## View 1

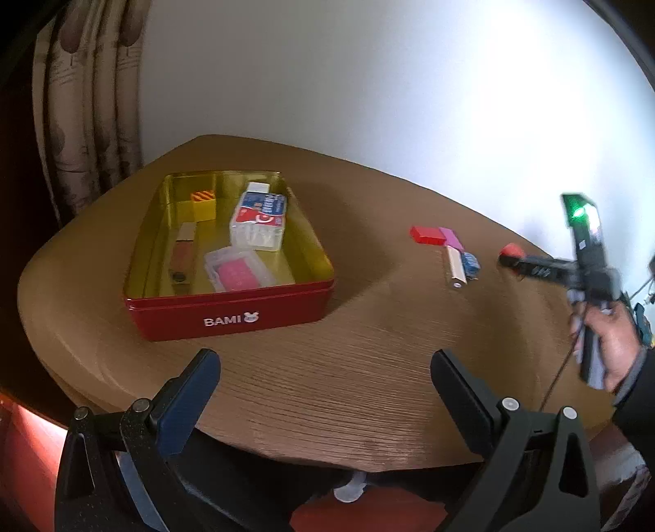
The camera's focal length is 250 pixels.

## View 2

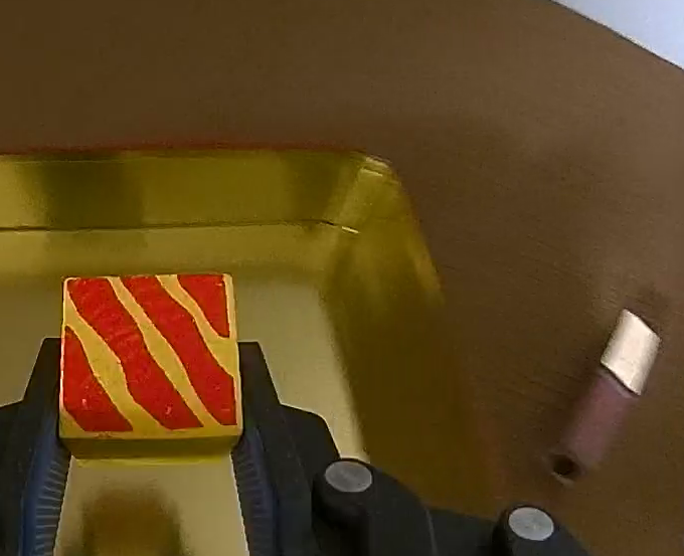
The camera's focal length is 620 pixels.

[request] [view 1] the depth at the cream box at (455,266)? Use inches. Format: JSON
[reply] {"estimate_in": 14.3}
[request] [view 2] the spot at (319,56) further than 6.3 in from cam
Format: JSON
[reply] {"estimate": true}
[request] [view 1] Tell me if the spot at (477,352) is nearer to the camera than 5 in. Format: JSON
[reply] {"estimate": false}
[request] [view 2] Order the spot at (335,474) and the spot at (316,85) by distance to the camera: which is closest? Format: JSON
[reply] {"estimate": "spot at (335,474)"}
